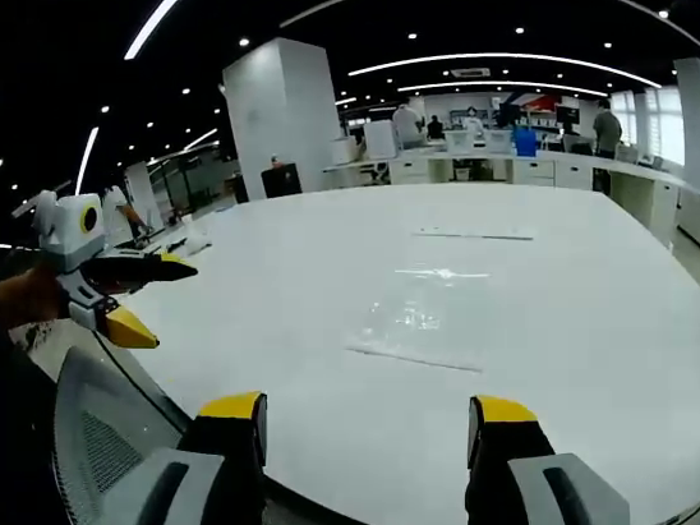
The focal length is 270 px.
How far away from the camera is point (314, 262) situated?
601 millimetres

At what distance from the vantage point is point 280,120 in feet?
7.898

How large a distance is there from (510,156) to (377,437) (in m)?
2.435

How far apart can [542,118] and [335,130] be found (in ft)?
16.629

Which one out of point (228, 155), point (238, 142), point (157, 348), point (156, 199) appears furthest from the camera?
point (156, 199)

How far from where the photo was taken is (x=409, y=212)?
80.0 centimetres

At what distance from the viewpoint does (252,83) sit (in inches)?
92.81

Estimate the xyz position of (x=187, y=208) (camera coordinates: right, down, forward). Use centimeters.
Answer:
(-347.0, -113.7, 491.0)

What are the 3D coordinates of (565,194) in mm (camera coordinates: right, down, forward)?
(824, -267, 772)

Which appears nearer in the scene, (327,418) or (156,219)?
(327,418)

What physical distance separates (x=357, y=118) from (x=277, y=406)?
552.4 cm

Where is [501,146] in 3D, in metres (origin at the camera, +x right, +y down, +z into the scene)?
(1.388, -1.091, 2.052)

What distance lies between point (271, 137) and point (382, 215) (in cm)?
227.2

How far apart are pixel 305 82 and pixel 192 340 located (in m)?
2.907

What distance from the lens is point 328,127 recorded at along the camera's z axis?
9.166ft

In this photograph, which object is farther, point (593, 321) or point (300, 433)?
point (593, 321)

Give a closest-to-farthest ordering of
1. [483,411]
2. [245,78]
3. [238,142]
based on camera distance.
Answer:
[483,411] → [245,78] → [238,142]

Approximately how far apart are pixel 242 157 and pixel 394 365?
320.7cm

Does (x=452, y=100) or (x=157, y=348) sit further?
(x=452, y=100)

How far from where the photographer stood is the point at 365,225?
762 mm

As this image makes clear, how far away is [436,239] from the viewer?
0.595m

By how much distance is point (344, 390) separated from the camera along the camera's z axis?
27.8 centimetres

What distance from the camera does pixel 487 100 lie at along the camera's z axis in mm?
4629
